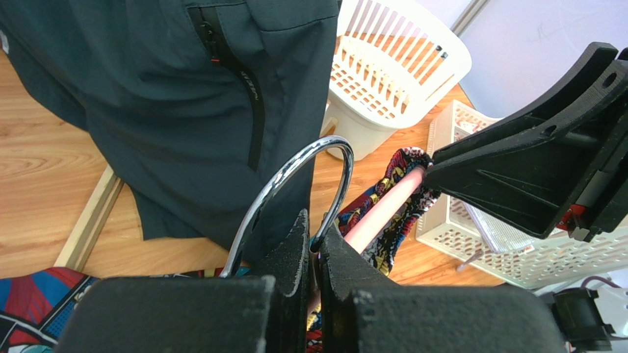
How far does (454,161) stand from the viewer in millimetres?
210

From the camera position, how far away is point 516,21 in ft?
2.75

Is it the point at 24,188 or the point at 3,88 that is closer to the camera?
the point at 24,188

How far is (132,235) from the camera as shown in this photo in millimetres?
440

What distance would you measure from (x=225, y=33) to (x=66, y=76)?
173mm

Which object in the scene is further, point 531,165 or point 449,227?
point 449,227

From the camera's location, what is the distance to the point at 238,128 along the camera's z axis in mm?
293

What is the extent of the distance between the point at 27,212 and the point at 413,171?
484 mm

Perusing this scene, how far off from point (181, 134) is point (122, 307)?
12.54 inches

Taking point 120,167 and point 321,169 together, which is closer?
point 120,167

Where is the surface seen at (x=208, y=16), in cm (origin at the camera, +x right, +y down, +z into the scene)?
(-6.7, -10.0, 19.3)

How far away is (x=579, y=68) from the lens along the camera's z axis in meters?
0.18

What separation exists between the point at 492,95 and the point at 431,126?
0.30m

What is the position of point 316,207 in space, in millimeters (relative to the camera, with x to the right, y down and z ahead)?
(-4, 48, 563)

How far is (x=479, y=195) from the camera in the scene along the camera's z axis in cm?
21.0

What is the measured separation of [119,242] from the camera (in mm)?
429

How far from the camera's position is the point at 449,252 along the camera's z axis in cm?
60.4
